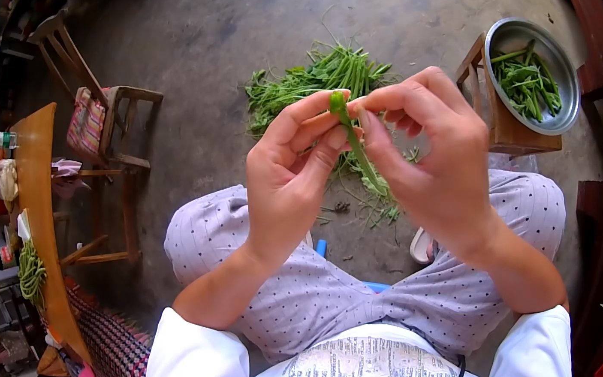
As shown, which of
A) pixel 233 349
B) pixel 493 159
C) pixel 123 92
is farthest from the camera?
pixel 123 92

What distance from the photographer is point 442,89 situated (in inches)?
5.39

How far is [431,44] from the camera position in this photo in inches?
27.64

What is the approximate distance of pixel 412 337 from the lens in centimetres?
36.0

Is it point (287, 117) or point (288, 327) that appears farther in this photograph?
point (288, 327)

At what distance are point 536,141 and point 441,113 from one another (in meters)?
0.510

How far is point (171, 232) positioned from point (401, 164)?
31.7 centimetres

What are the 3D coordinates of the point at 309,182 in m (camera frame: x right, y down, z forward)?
(0.005, -0.004, 0.185)

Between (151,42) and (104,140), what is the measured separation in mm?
600

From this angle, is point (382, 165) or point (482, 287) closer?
point (382, 165)

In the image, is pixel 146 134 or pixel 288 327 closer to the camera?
pixel 288 327

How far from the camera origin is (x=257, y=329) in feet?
1.217

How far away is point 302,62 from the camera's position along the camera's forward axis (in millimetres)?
810

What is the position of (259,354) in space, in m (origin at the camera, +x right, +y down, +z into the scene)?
(-0.086, 0.320, 0.435)

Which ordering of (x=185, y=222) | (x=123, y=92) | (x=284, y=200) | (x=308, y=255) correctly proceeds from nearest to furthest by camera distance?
1. (x=284, y=200)
2. (x=185, y=222)
3. (x=308, y=255)
4. (x=123, y=92)

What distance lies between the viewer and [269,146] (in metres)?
0.183

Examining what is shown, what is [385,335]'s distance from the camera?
0.364 metres

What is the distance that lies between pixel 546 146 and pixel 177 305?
76.1 cm

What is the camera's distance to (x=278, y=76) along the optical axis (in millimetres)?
829

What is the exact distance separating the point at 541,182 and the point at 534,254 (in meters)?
0.122

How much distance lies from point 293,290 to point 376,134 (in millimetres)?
322

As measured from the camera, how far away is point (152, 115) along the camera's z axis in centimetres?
98.8

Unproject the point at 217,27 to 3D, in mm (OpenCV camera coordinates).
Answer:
(-356, -653, 900)
